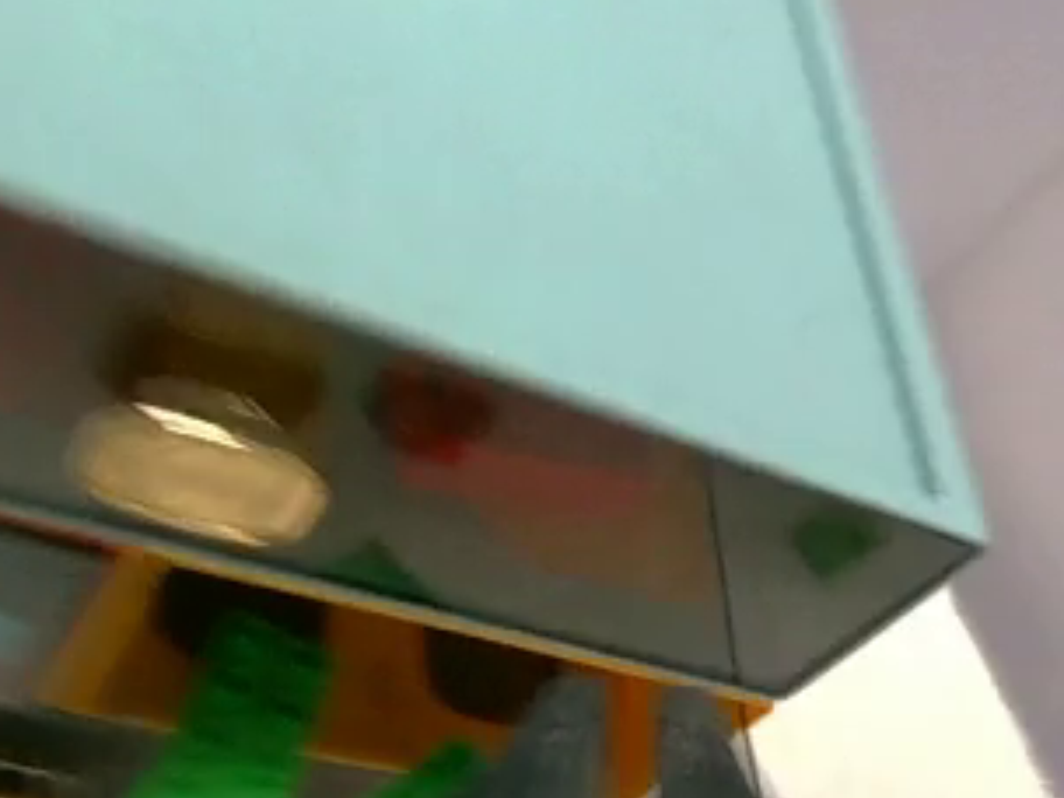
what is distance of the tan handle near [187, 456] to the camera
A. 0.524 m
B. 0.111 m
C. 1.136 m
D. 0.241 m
D
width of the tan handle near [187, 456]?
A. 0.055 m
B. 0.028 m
B
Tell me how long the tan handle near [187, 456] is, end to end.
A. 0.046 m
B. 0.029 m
A
